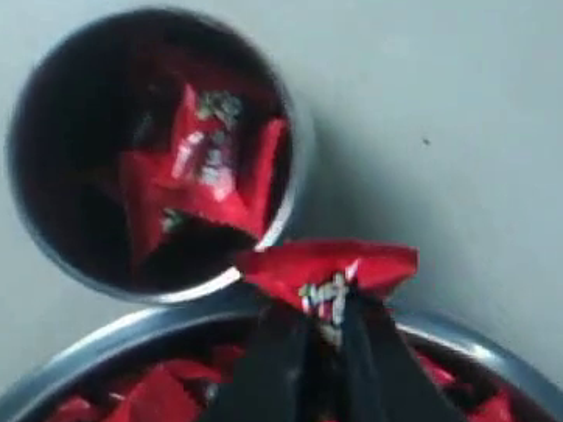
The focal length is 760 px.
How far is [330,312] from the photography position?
0.110m

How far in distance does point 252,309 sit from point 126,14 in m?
0.087

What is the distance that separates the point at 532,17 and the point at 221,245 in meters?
0.127

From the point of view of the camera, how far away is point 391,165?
24.9 cm

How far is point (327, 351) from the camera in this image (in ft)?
0.364

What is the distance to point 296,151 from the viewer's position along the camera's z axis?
176mm

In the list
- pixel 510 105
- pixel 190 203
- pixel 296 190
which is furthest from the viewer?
pixel 510 105

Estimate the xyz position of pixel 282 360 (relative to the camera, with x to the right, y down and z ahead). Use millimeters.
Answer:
(0, 18, 97)

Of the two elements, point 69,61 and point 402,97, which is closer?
point 69,61

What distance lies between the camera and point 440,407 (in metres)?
0.086

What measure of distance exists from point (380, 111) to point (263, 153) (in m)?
0.064

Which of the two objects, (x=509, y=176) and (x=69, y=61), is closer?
(x=69, y=61)

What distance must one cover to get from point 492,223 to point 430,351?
5.5 cm

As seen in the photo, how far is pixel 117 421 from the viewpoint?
22.3 cm

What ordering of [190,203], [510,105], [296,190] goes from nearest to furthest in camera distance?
[296,190] → [190,203] → [510,105]

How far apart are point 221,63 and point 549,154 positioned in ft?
0.380

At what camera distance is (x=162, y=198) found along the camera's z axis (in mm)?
197

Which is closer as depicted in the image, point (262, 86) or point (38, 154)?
point (38, 154)

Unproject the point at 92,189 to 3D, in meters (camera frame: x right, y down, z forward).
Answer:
(-0.048, -0.006, 0.201)

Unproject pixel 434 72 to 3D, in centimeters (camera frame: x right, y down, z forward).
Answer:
(5.0, -4.5, 24.7)

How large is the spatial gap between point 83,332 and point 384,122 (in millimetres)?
119

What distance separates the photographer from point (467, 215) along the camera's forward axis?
24.9cm

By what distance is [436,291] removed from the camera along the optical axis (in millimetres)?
251
